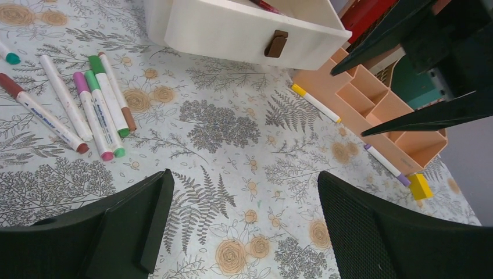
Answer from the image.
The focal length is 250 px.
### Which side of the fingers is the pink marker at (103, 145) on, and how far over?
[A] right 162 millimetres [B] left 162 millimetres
[B] left 162 millimetres

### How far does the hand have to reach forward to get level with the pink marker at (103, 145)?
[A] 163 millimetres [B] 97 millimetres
[B] 97 millimetres

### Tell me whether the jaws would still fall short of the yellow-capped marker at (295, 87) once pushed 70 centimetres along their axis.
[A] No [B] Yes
[A] No

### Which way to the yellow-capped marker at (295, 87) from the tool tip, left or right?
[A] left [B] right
[B] right

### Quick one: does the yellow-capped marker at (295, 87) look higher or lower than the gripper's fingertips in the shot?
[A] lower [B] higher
[B] higher

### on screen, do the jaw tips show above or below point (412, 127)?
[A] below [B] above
[A] below

